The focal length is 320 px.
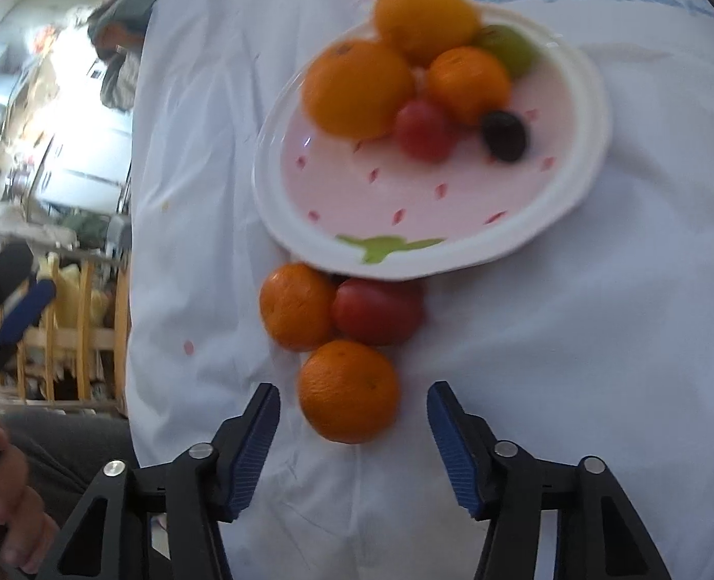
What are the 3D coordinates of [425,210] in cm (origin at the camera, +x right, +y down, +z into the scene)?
(3.3, -3.8, 14.5)

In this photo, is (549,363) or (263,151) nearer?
(549,363)

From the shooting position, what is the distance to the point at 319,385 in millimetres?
120

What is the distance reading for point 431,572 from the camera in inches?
3.66

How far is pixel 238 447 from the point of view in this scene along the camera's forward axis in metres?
0.075

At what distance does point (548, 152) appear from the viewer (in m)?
0.113

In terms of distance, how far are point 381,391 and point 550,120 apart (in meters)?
0.147

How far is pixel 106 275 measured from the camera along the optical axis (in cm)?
155.2

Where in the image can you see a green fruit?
(510, 50)

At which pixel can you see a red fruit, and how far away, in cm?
[379,312], 12.4 cm

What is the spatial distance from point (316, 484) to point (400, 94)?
0.650ft

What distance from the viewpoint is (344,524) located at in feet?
0.395

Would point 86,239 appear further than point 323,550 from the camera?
Yes

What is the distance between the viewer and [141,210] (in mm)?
269

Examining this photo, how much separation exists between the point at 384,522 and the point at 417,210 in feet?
0.483

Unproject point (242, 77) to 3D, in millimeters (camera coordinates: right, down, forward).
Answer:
(-105, -200, 232)

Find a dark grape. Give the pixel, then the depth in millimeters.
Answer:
(505, 135), 116 millimeters

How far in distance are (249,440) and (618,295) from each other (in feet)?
0.442

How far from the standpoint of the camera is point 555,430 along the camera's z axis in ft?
0.297

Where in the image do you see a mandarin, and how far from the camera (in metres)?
(469,86), 0.114 metres

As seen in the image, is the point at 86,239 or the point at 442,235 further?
the point at 86,239
